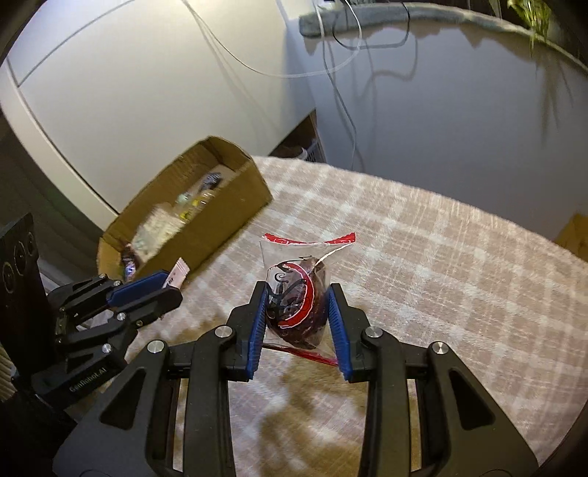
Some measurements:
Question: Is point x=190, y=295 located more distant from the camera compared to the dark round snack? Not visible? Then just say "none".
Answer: yes

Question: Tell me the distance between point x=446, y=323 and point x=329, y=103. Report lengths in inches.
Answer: 27.3 inches

